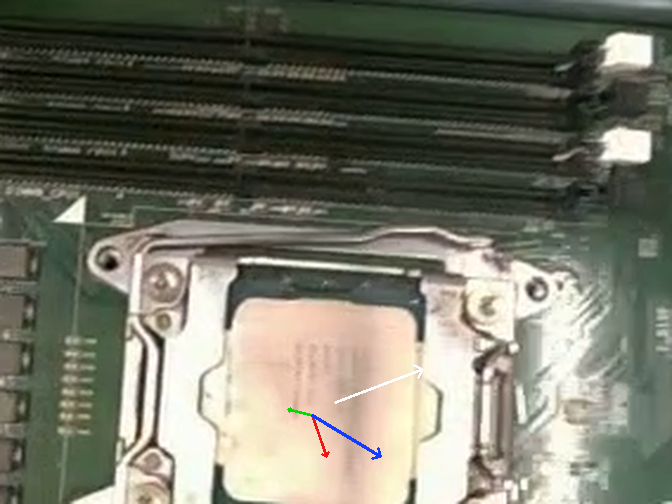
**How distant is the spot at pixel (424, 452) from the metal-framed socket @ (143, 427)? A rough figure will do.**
approx. 2 inches

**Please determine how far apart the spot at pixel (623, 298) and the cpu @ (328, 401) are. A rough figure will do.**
approx. 3 inches

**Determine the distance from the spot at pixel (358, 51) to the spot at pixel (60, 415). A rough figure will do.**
approx. 4 inches

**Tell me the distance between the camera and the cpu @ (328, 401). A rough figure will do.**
approx. 8 inches

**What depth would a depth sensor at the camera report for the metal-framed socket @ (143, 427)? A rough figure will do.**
approx. 8 inches

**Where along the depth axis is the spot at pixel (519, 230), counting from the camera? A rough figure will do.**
approx. 9 inches

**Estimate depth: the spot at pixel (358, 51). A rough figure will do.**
approx. 8 inches

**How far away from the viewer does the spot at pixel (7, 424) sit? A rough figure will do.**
approx. 8 inches

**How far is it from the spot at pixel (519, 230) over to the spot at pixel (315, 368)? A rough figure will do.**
approx. 2 inches

